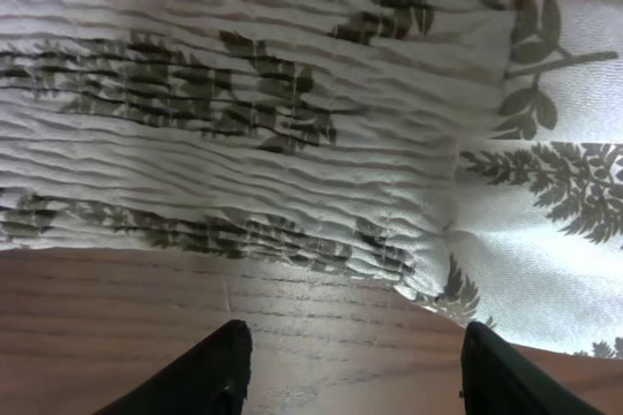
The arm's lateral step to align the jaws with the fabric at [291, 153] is 1.5 cm left.
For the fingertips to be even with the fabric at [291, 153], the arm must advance 2.8 cm.
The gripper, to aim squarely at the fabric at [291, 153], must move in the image up.
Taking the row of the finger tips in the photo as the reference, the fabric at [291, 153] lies above it.
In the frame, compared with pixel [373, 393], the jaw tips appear higher.
